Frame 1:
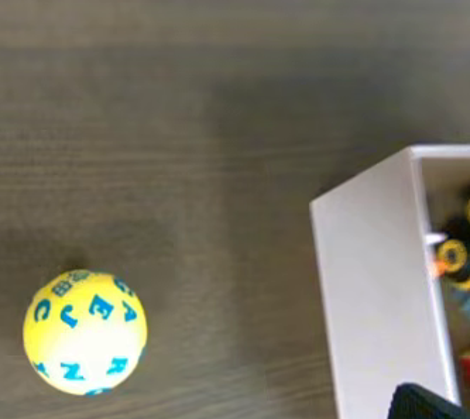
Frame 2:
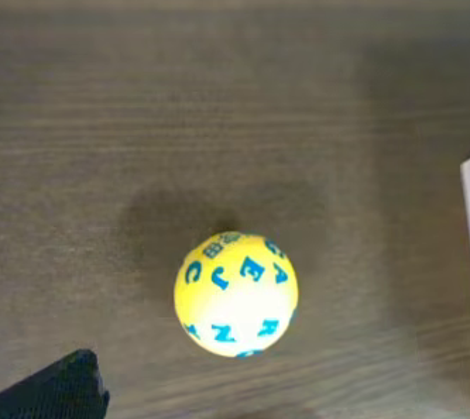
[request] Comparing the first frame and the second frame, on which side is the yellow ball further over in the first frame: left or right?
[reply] left
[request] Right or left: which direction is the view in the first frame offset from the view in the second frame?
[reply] right
